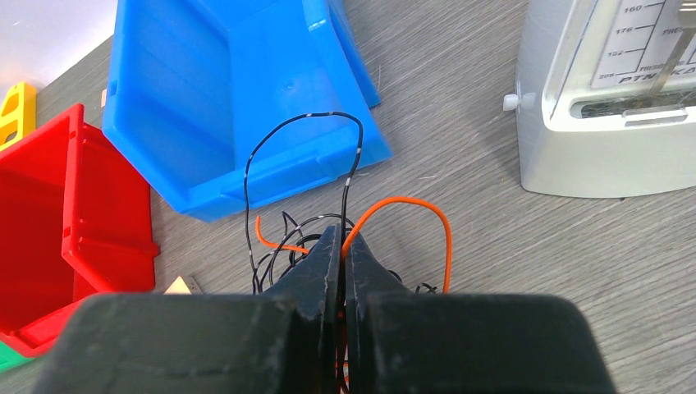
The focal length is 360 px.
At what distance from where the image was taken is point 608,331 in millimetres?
180

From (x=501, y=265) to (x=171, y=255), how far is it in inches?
10.51

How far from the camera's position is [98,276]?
0.839 ft

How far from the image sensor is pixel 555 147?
16.7 cm

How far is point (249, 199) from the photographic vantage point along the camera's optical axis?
0.827 feet

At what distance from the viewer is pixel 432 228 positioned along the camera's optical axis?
231 mm

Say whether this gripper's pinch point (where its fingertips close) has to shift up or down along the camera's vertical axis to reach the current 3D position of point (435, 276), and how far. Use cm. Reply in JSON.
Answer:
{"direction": "down", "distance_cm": 3.2}

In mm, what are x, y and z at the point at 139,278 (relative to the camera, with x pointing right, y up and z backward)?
(-173, -66, -289)

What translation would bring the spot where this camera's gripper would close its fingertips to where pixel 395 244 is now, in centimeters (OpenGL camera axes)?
(3.3, -1.4, -8.8)

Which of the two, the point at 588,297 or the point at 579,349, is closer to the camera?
the point at 579,349

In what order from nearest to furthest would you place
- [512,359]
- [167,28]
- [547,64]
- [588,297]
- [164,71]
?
[512,359] < [547,64] < [588,297] < [164,71] < [167,28]

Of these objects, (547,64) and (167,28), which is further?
(167,28)

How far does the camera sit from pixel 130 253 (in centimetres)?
29.0

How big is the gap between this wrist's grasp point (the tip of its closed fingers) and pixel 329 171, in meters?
0.091

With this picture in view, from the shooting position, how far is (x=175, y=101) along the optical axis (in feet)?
0.863

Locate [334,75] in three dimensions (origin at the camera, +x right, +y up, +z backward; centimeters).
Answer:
(-0.8, 6.4, -18.5)

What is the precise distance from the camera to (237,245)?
28.7cm

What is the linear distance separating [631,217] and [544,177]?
0.169 feet

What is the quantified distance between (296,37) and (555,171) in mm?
256

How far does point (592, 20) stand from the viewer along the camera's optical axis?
122 mm

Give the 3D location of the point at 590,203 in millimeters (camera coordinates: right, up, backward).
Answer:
(137, -3, -201)

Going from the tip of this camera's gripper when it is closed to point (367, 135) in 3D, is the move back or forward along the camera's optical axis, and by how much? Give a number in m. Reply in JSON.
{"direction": "forward", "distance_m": 0.058}

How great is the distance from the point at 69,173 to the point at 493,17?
345mm

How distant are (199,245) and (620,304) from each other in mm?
294

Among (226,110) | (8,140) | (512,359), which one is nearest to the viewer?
(512,359)

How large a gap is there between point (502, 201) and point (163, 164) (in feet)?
0.719
